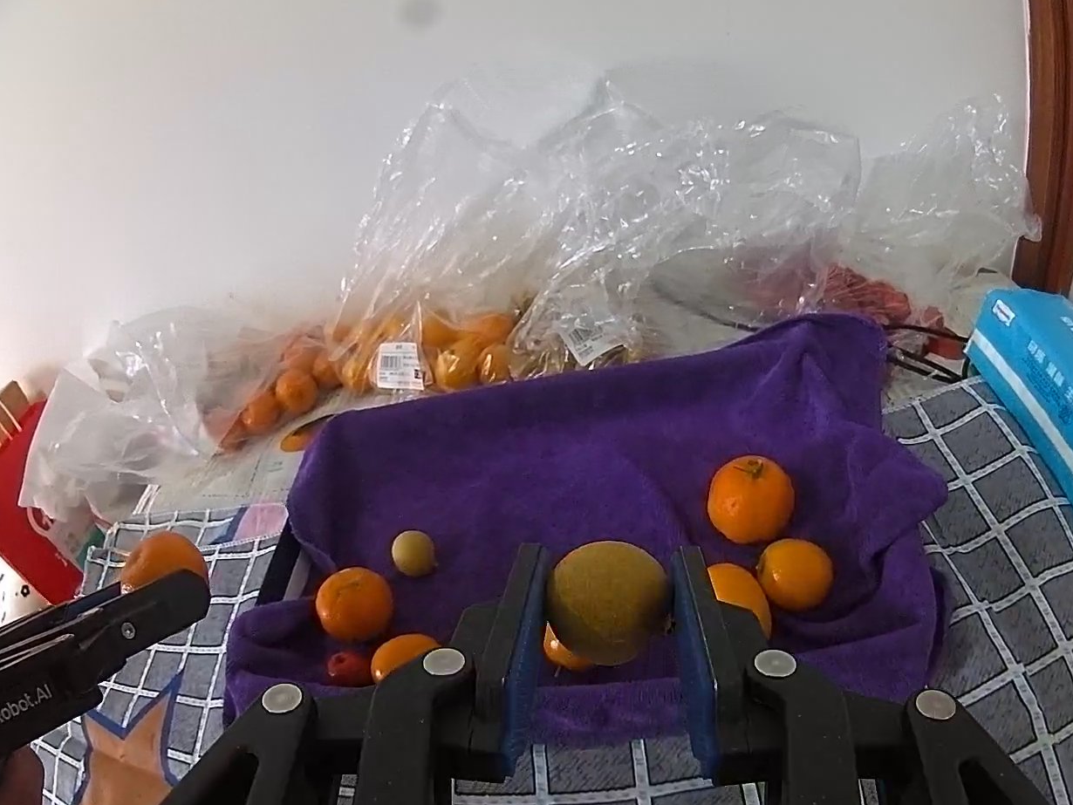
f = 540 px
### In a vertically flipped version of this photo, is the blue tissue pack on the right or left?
Right

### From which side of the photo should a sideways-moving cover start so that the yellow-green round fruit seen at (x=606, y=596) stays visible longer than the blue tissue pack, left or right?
Right

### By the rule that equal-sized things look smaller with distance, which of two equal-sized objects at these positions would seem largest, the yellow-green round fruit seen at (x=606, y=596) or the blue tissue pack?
The yellow-green round fruit

